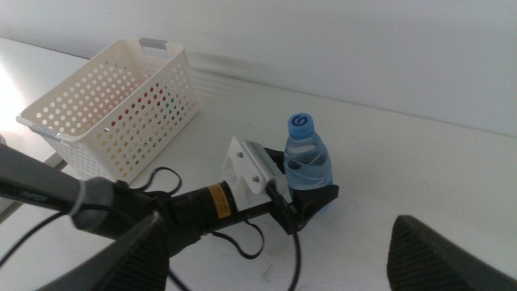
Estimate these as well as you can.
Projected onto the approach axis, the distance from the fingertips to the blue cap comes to 325mm.
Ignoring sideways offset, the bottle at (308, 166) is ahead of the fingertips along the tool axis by 325mm.
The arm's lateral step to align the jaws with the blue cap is 45mm right.
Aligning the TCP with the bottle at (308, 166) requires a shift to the right.
